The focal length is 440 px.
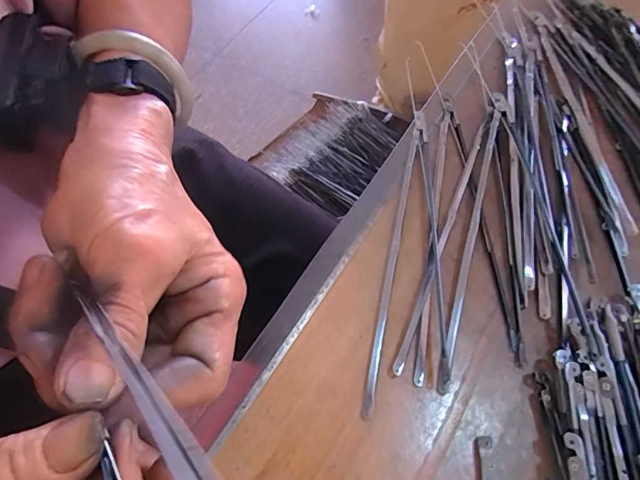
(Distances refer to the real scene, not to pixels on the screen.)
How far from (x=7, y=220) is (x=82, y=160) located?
9.5cm

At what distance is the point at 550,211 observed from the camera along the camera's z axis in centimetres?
25.0

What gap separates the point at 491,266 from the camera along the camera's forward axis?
0.24 meters

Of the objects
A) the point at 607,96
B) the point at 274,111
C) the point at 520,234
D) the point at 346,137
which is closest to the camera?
the point at 520,234

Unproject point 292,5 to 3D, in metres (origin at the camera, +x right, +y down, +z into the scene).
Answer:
(-0.085, -0.735, 1.372)

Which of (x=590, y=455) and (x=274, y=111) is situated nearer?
(x=590, y=455)

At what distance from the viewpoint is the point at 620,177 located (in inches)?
10.53

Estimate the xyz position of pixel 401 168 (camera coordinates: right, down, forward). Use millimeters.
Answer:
(51, -45, 275)

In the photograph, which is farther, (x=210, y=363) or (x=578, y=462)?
(x=578, y=462)

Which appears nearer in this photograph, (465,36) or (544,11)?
(544,11)

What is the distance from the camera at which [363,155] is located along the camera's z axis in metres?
0.92

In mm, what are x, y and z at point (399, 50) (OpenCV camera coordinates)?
(154, -368, 852)

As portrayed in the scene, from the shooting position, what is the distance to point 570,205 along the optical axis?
9.98 inches

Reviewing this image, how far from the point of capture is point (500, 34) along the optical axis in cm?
32.4

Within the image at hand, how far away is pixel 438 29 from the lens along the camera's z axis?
0.71m

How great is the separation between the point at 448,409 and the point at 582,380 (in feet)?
0.20

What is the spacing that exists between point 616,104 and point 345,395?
260mm

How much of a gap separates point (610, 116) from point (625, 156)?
3.1 centimetres

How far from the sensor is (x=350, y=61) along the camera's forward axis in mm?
1197

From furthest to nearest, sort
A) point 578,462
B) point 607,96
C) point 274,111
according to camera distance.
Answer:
point 274,111 > point 607,96 > point 578,462

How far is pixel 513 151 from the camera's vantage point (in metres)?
0.27

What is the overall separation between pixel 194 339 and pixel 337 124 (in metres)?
0.84

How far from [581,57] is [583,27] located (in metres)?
0.04
